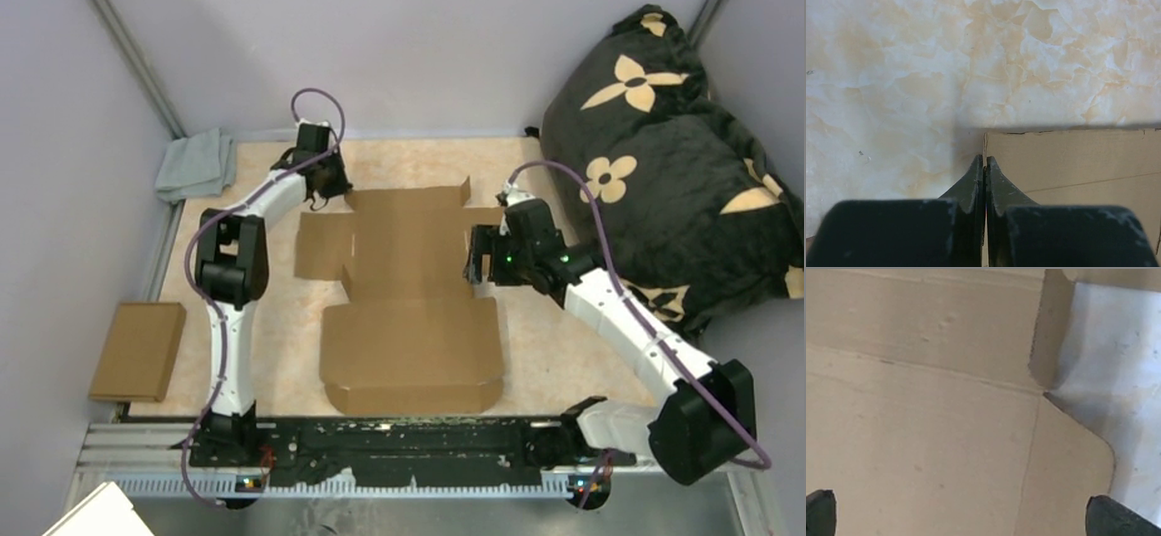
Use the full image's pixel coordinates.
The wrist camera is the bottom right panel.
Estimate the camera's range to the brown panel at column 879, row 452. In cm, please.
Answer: 31.4 cm from the camera.
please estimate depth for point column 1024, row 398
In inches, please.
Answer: I'd say 11.1 in.
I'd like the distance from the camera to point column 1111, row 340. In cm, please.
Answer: Close to 26.5 cm.
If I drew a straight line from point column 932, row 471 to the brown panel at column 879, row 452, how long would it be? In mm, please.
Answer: 37 mm or so.
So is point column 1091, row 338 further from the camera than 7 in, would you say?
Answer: Yep
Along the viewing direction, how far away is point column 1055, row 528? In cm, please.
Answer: Maybe 28.1 cm.
